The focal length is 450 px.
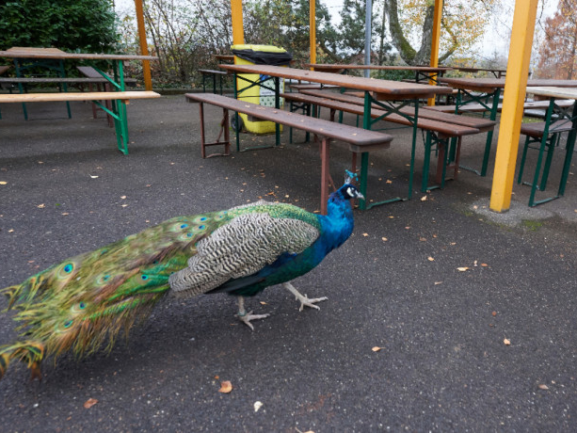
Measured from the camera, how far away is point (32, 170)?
228 inches

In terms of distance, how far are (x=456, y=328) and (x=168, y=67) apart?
1312cm

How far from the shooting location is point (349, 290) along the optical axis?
10.4ft

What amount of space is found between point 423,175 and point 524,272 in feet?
7.05

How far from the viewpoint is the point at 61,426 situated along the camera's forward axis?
1.99 meters

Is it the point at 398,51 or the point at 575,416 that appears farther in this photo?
the point at 398,51

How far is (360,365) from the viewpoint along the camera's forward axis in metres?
2.44

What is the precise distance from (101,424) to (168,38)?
13.2 m

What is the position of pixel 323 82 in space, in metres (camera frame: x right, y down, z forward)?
(0.40, -1.53, 5.11)

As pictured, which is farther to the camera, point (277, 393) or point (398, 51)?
point (398, 51)

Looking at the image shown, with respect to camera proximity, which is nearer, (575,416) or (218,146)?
(575,416)

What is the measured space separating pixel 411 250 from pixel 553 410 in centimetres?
175

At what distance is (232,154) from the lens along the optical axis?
6874 millimetres

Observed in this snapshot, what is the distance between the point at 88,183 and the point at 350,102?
391 centimetres

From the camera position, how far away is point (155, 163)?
6.27 m

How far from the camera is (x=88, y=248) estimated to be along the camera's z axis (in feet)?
11.9

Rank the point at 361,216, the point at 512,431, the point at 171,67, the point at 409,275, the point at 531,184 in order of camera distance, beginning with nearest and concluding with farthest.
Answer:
the point at 512,431
the point at 409,275
the point at 361,216
the point at 531,184
the point at 171,67

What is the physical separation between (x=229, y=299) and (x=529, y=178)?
4.70 metres

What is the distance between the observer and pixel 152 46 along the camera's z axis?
1339 cm

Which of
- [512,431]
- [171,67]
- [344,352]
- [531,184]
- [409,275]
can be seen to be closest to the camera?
[512,431]

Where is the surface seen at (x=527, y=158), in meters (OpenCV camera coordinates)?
(3.65, -0.89, 6.91)

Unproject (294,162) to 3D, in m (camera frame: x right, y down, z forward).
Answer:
(0.08, -0.78, 6.46)

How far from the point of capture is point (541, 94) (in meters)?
4.38
